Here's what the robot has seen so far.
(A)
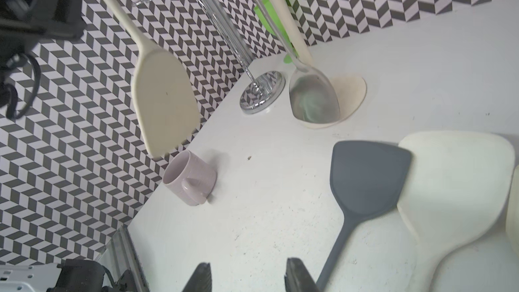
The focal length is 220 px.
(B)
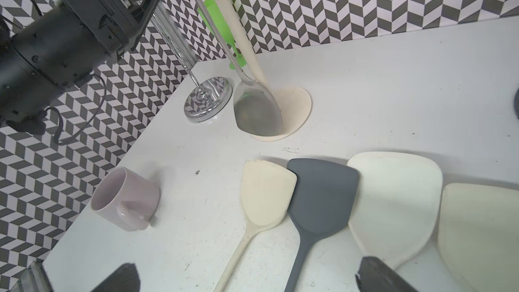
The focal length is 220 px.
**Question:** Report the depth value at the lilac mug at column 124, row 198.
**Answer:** 40.6 cm

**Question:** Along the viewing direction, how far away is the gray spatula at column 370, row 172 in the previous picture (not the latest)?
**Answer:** 27.9 cm

